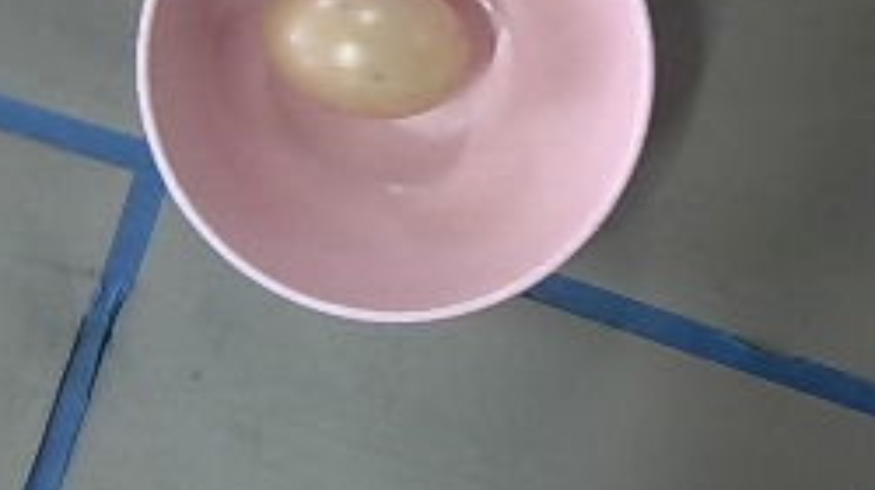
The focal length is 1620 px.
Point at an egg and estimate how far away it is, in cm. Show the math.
Pixel: (369, 40)
Edges: (264, 40), (470, 40)
Size in the image = 470 - 264 = 206 px
Real size ≈ 5.9 cm
Distance from the camera = focal length * real size / size in the image = 1620 * 5.9 / 206 = 46.4 cm
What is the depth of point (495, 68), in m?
0.478
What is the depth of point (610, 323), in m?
0.486
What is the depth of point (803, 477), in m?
0.488
